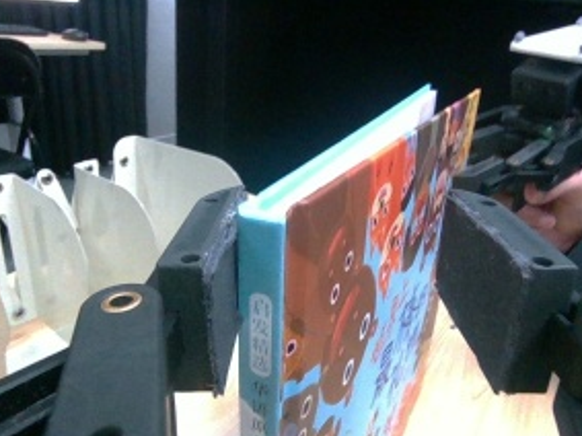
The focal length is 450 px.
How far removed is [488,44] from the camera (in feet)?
3.796

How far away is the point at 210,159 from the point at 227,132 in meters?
1.158

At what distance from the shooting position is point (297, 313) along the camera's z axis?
0.092 metres

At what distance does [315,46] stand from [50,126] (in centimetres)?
130.2

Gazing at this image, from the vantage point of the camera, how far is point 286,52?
1493 mm

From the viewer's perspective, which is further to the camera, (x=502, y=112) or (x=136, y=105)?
(x=136, y=105)

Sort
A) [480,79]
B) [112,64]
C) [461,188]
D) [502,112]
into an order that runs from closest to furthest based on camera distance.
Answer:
1. [461,188]
2. [502,112]
3. [480,79]
4. [112,64]

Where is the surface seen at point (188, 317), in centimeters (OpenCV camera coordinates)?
(-1.7, 1.6, 7.3)

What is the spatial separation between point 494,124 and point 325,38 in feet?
3.845

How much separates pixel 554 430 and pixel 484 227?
368 mm

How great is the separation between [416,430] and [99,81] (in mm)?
2251

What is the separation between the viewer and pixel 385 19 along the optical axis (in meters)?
1.284

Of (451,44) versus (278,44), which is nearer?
(451,44)

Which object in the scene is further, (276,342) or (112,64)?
(112,64)

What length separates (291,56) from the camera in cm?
148.8

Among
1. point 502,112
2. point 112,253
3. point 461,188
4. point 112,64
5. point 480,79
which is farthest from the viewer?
point 112,64

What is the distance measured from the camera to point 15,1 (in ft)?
5.527

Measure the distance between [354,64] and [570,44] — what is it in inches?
45.05

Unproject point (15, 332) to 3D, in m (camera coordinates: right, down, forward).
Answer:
(-0.252, 0.104, 0.416)

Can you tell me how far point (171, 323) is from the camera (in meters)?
0.070

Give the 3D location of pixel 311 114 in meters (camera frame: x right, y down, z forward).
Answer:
(0.071, -0.353, 1.510)

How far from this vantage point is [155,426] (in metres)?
0.048

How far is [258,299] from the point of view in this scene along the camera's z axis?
87mm
